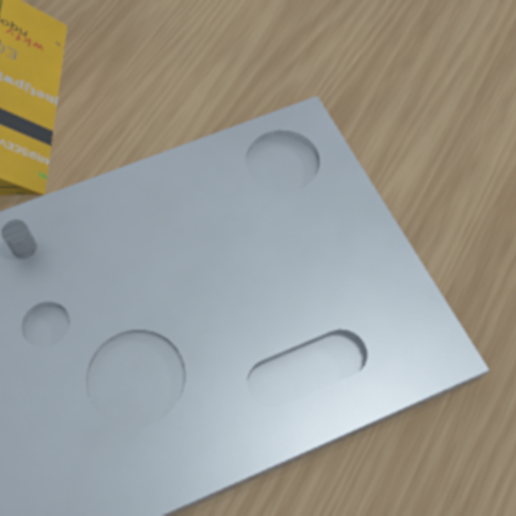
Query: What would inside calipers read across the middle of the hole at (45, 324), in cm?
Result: Around 2.0 cm
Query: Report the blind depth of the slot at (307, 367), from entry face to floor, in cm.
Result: Around 0.6 cm
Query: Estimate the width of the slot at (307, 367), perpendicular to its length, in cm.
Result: Around 2.0 cm
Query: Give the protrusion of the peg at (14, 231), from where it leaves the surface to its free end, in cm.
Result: Around 1.5 cm
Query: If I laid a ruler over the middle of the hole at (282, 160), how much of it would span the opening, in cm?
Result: Around 3.4 cm
